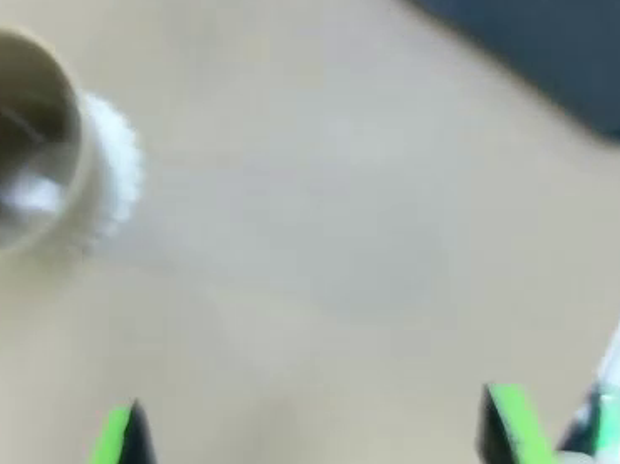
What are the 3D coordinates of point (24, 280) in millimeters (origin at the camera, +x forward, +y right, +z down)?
(331, -166, 30)

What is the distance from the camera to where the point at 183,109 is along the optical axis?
35.6cm

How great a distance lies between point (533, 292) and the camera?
1.280ft

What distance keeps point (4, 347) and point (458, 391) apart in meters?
0.281

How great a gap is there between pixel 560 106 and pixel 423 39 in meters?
0.111

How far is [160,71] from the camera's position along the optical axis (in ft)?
1.163

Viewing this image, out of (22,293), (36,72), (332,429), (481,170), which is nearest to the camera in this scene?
(36,72)

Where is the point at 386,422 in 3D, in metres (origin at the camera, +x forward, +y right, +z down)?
(0.367, 0.048, 0.119)

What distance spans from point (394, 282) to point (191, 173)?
0.456 ft

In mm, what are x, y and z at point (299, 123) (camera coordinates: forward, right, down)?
(368, -6, -66)

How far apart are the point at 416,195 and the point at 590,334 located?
0.535ft

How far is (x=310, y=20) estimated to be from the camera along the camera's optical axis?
0.374 meters

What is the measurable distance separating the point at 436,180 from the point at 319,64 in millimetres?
104

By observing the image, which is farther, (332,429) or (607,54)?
(607,54)

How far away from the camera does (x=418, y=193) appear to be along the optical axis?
0.379 metres

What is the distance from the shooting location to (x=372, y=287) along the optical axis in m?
0.370

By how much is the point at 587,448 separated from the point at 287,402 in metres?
0.352

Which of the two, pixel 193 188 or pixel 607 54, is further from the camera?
pixel 607 54

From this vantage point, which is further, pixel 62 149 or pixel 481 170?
pixel 481 170

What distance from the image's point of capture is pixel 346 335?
36.5 cm

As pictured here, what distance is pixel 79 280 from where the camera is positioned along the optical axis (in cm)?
33.7

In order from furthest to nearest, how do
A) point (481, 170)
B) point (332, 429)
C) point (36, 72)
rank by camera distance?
1. point (481, 170)
2. point (332, 429)
3. point (36, 72)

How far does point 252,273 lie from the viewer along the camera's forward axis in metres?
0.357
